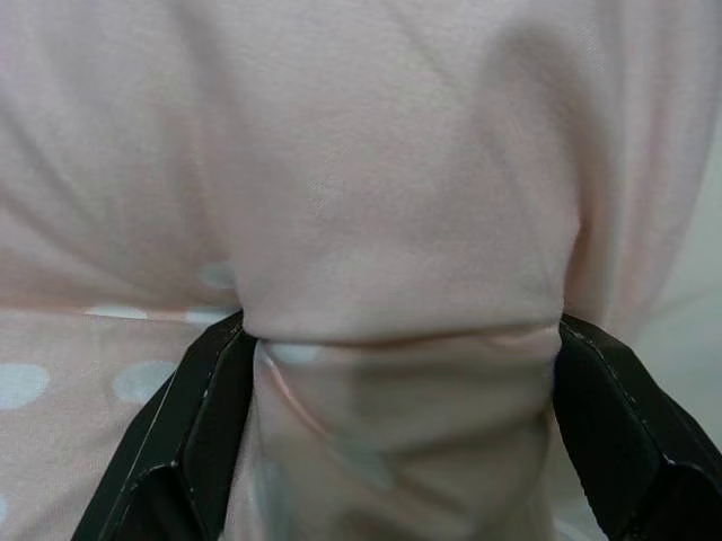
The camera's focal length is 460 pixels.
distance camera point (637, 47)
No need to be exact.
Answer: 8 cm.
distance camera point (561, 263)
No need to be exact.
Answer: 8 cm.
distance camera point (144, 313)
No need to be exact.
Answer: 10 cm.
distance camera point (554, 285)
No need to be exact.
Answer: 8 cm.
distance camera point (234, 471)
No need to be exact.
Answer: 8 cm.
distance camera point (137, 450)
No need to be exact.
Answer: 7 cm.
